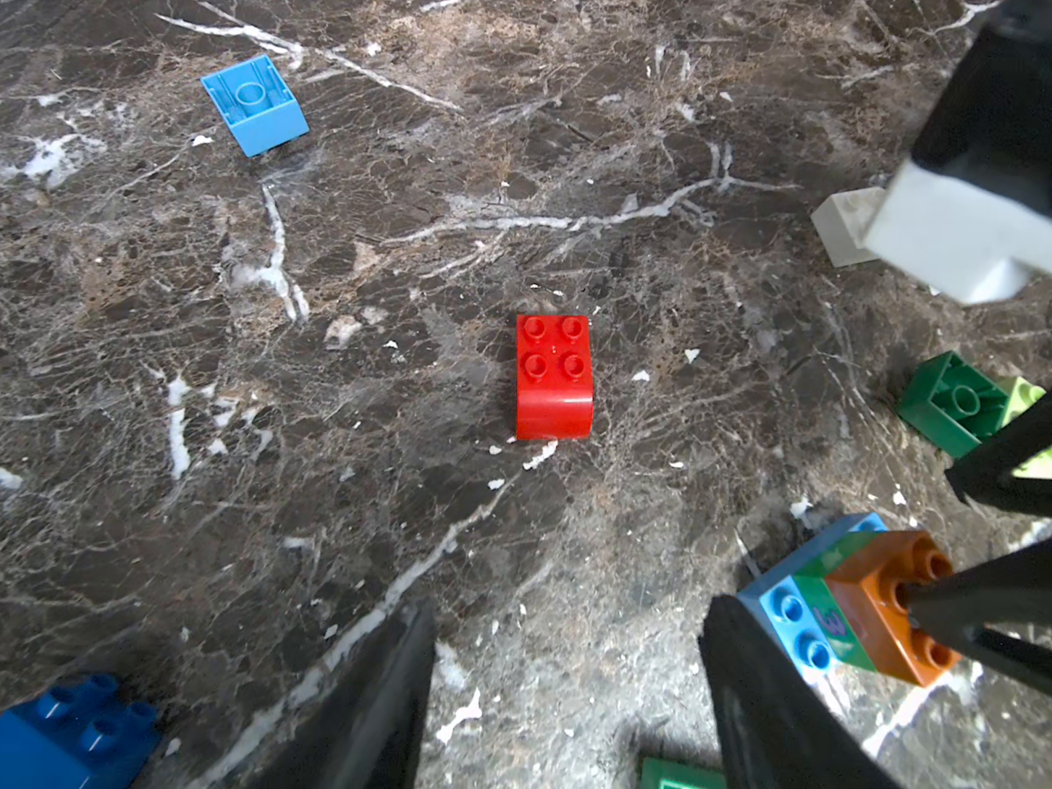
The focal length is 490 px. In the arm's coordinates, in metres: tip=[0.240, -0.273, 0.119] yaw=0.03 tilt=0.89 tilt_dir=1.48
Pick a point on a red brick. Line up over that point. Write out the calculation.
Red brick: pixel (554, 375)
Spot straight below the gripper: (522, 592)
Offset right in the image ≈ 0.009 m
Offset up in the image ≈ 0.077 m
Image right, in the arm's axes = (cos(yaw), sin(yaw)) = (cos(0.03), sin(0.03)) = (1.000, 0.030)
Image up, in the arm's axes = (-sin(yaw), cos(yaw)) = (-0.030, 1.000)
Move = offset right × image right + offset up × image up = 0.009 × (1.000, 0.030) + 0.077 × (-0.030, 1.000) = (0.007, 0.077) m
Goal = tip + move = (0.240, -0.273) + (0.007, 0.077) = (0.247, -0.196) m
Length of the move = √(0.007² + 0.077²) = 0.077 m
Lined up before the move (within 0.02 m)? 0.077 ≥ 0.02, so no
